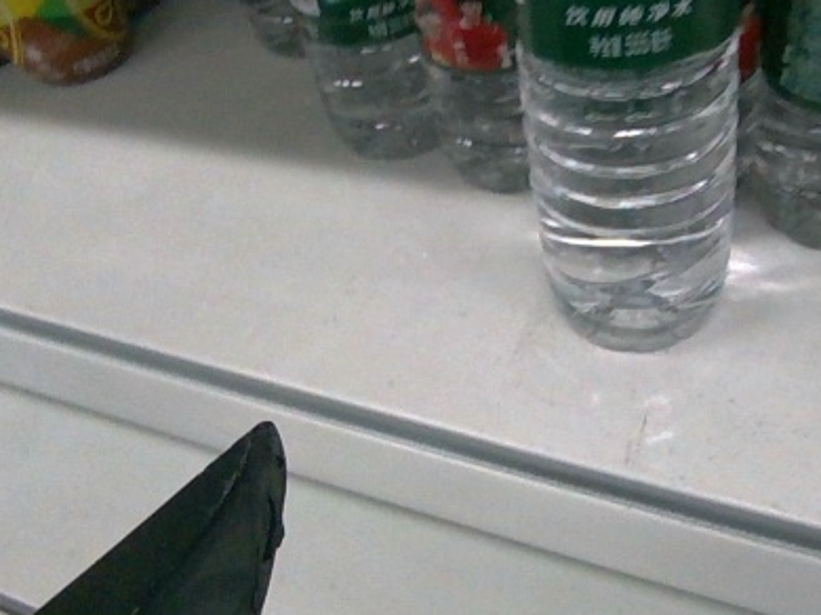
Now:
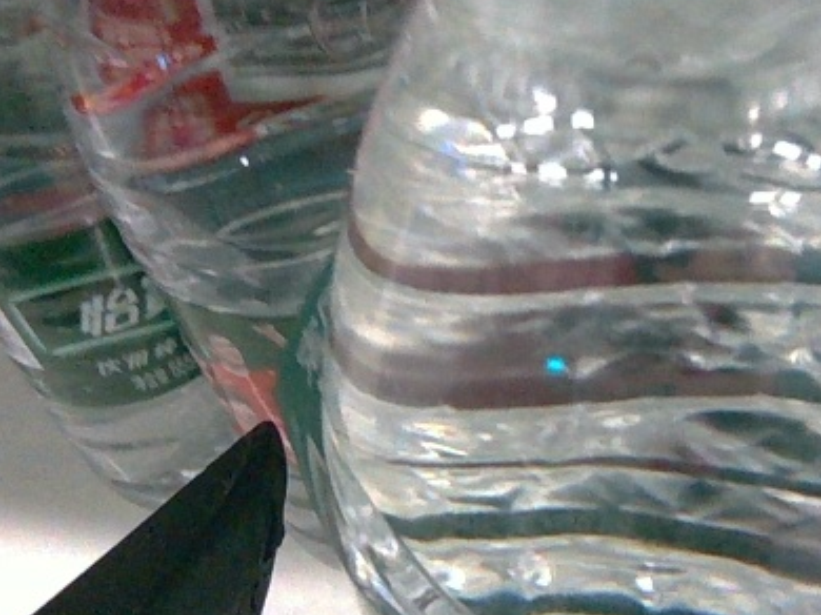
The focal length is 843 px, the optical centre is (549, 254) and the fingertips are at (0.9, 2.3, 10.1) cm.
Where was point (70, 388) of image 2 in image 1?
[333, 30]
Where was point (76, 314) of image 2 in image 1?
out of view
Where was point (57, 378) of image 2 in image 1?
[326, 21]
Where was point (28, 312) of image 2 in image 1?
out of view
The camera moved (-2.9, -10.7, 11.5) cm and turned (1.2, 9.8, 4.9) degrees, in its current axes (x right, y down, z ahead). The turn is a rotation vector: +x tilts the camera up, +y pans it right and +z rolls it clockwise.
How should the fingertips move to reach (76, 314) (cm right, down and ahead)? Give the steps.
Match in image 1: out of view, so can't triangulate
Depth: about 17.8 cm
Right of the camera = (x - centre x) * depth / focal length = (76 - 549) * 17.8 / 843 = -10.0 cm
Down from the camera = (y - centre y) * depth / focal length = (314 - 254) * 17.8 / 843 = 1.3 cm
From the fingertips = (right, down, depth) - fingertips = (-10.0, 1.3, 17.8) - (0.9, 2.3, 10.1) = (-10.9, -1.0, 7.7) cm
If I closed now, would that point be between the fingertips? no
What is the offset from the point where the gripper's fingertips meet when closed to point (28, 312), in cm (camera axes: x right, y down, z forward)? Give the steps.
Match in image 1: out of view, so can't triangulate
Depth: about 17.6 cm
Right of the camera = (x - centre x) * depth / focal length = (28 - 549) * 17.6 / 843 = -10.9 cm
Down from the camera = (y - centre y) * depth / focal length = (312 - 254) * 17.6 / 843 = 1.2 cm
From the fingertips = (right, down, depth) - fingertips = (-10.9, 1.2, 17.6) - (0.9, 2.3, 10.1) = (-11.8, -1.1, 7.5) cm
If I closed now, would that point be between the fingertips? no
